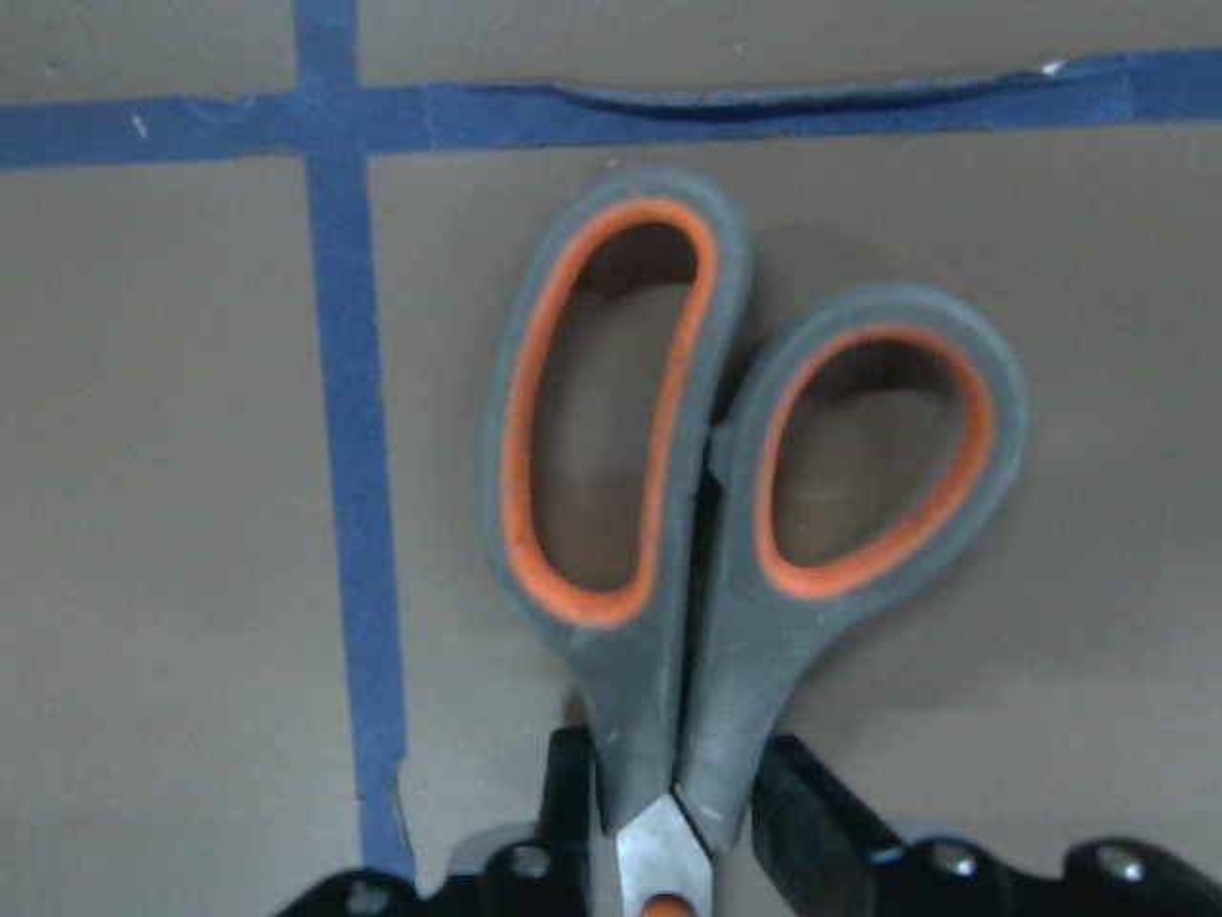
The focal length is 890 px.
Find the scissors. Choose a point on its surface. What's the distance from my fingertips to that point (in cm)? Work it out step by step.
Where the fingertips would meet: pixel (681, 781), depth ≈ 16.0 cm
Scissors: pixel (684, 705), depth ≈ 14.3 cm
Ahead = object depth - fingertip depth = 14.3 - 16.0 = -1.7 cm
Right of the fingertips ≈ -0.1 cm
Down from the fingertips ≈ -1.8 cm
Straight-line distance = sqrt(ahead^2 + right^2 + down^2) = sqrt((-1.7)^2 + (-0.1)^2 + (-1.8)^2) = 2.5 cm
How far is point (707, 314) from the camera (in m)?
0.13
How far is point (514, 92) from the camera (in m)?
0.14
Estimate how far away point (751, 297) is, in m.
0.14
